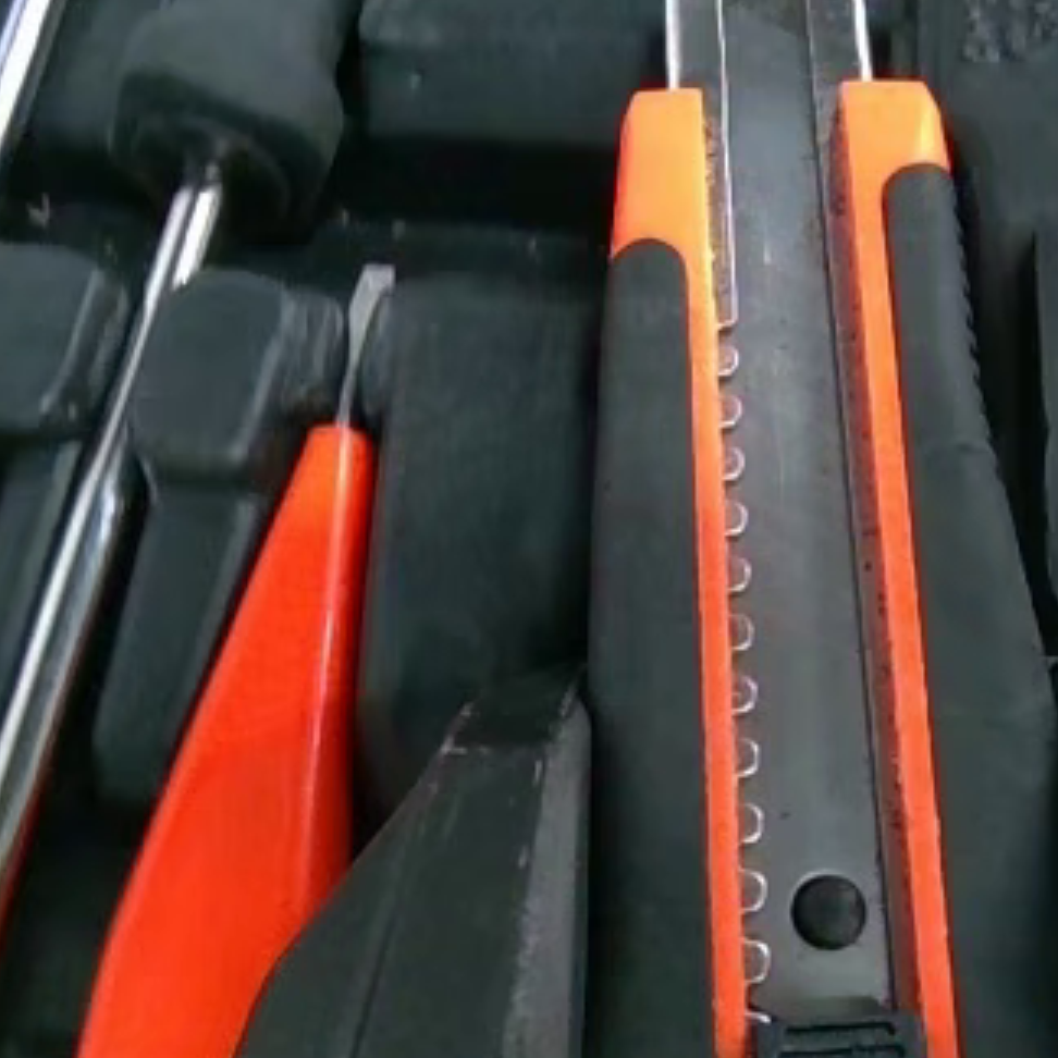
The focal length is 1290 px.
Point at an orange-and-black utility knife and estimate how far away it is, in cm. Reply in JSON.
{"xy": [788, 831], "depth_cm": 8.8}
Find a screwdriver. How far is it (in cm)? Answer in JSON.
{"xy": [230, 106], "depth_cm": 11.9}
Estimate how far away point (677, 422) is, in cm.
9.4
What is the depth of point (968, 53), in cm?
12.6
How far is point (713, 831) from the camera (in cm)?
8.3
